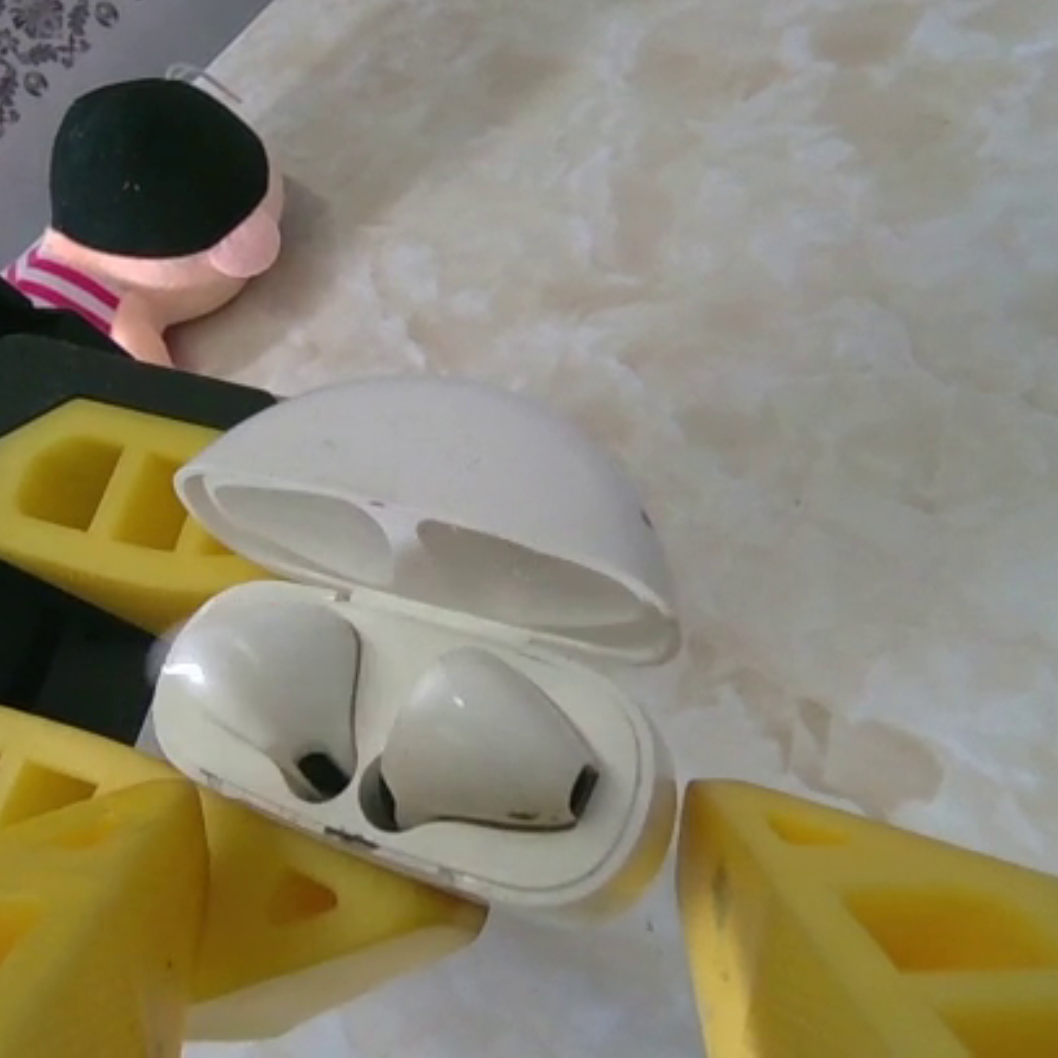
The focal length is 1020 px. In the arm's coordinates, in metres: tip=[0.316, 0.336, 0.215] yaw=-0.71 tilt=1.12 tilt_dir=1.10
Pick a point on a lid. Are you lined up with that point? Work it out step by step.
Lid: at (436, 501)
Spot straight below the gripper: (443, 832)
Error right in the picture ≈ 0.012 m
Error up in the picture ≈ 0.018 m
Picture right, in the arm's axes = (cos(yaw), sin(yaw)) = (cos(-0.71), sin(-0.71)) = (0.758, -0.652)
Picture up, in the arm's axes = (-sin(yaw), cos(yaw)) = (0.652, 0.758)
Move = error right × picture right + error up × picture up = 0.012 × (0.758, -0.652) + 0.018 × (0.652, 0.758) = (0.021, 0.006) m
Goal = tip + move = (0.316, 0.336) + (0.021, 0.006) = (0.337, 0.342) m
Length of the move = √(0.021² + 0.006²) = 0.022 m
Lined up (within 0.02 m)? 0.022 ≥ 0.02, so no
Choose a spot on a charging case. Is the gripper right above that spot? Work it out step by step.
Charging case: at (501, 857)
Spot straight below the gripper: (443, 832)
Error right in the picture ≈ 0.010 m
Error up in the picture ≈ -0.005 m
Picture right, in the arm's axes = (cos(yaw), sin(yaw)) = (cos(-0.71), sin(-0.71)) = (0.758, -0.652)
Picture up, in the arm's axes = (-sin(yaw), cos(yaw)) = (0.652, 0.758)
Move = error right × picture right + error up × picture up = 0.010 × (0.758, -0.652) + (-0.005) × (0.652, 0.758) = (0.004, -0.010) m
Goal = tip + move = (0.316, 0.336) + (0.004, -0.010) = (0.320, 0.326) m
Length of the move = √(0.004² + (-0.010)²) = 0.011 m
Lined up (within 0.02 m)? 0.011 < 0.02, so yes
